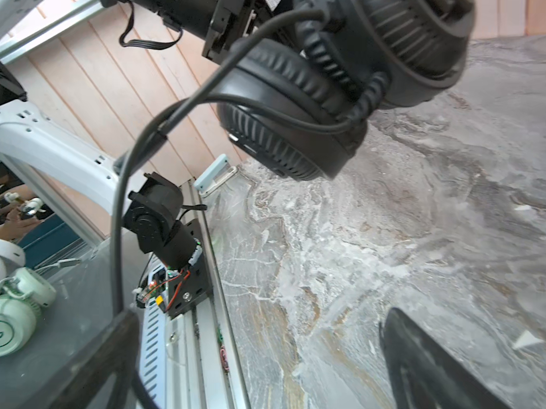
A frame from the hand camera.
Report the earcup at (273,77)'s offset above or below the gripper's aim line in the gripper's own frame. 0.067 m up
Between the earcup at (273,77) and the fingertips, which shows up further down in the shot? the fingertips
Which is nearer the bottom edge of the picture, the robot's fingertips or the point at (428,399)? the point at (428,399)
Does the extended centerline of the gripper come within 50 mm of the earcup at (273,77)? no
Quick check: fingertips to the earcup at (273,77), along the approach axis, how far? 0.073 m
